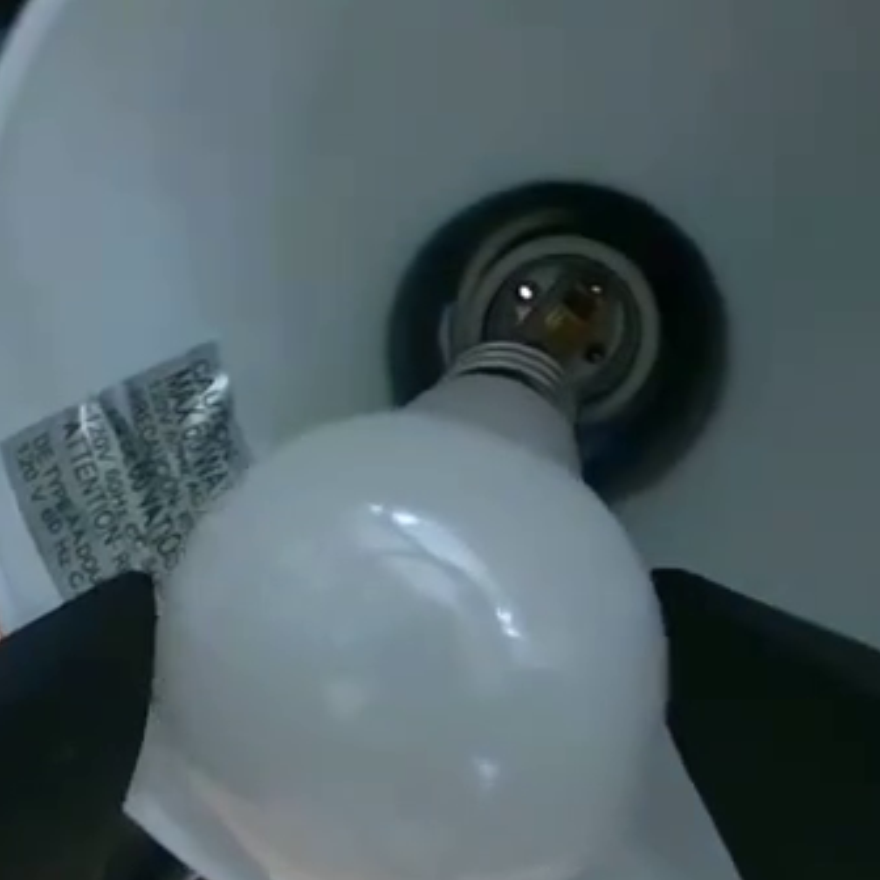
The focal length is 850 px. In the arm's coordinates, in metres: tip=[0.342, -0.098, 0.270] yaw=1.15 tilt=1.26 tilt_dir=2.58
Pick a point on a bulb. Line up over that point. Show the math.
Bulb: pixel (412, 656)
Where the gripper would land: (407, 607)
Error right in the image ≈ -0.007 m
Error up in the image ≈ -0.018 m
Image right, in the arm's axes = (cos(yaw), sin(yaw)) = (cos(1.15), sin(1.15)) = (0.408, 0.913)
Image up, in the arm's axes = (-sin(yaw), cos(yaw)) = (-0.913, 0.408)
Move = error right * image right + error up * image up = -0.007 * (0.408, 0.913) + (-0.018) * (-0.913, 0.408) = (0.014, -0.014) m
New position = tip + move = (0.342, -0.098) + (0.014, -0.014) = (0.356, -0.112) m
Distance to move = sqrt(0.014^2 + (-0.014)^2) = 0.01980 m
Lined up before moving (within 0.02 m)? 0.01980 < 0.02, so yes
